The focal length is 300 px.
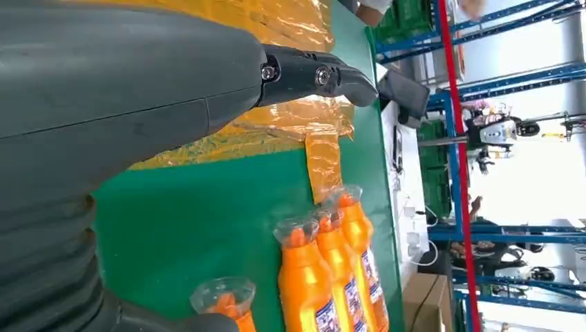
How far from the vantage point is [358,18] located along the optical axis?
747 millimetres

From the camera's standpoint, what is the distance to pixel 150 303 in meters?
0.253

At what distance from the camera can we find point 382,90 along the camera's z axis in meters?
0.863

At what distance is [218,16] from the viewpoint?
1.132ft

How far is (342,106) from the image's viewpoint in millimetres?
593

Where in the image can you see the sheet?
(276,28)
